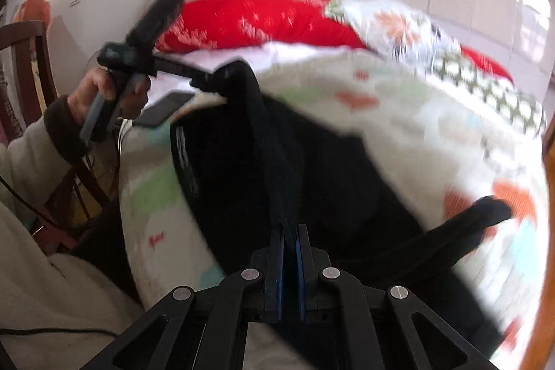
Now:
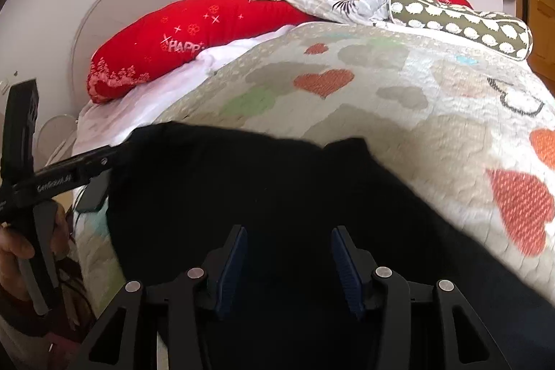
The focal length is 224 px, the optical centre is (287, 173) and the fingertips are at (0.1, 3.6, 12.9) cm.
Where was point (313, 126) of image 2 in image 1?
[339, 127]
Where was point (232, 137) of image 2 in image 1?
[286, 109]
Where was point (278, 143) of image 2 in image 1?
[312, 126]
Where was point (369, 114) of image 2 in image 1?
[379, 130]
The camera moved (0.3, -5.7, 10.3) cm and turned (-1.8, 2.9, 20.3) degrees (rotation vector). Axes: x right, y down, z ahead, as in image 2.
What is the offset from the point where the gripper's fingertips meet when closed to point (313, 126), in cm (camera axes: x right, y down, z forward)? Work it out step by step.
In image 1: (339, 127)
Lens distortion: too large to triangulate
Depth by eye ≈ 23.9 cm
Right of the camera = (x − centre x) × depth / focal length = (313 − 287) × 23.9 / 224 = 2.8 cm
Down from the camera = (y − centre y) × depth / focal length = (126 − 173) × 23.9 / 224 = -5.0 cm
Offset = (right, down, depth) − fingertips = (2.8, -5.0, 23.9) − (0.1, 3.6, 12.9) = (2.7, -8.6, 11.0) cm
If I closed now, would that point be between the fingertips? no
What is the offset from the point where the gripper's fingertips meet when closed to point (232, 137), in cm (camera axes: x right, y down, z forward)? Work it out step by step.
In image 1: (286, 109)
Lens distortion: too large to triangulate
Depth by eye ≈ 21.0 cm
Right of the camera ≈ -5.3 cm
Down from the camera ≈ -3.5 cm
Offset = (right, down, depth) − fingertips = (-5.3, -3.5, 21.0) − (0.1, 3.6, 12.9) = (-5.4, -7.1, 8.1) cm
If I closed now, would that point be between the fingertips? no
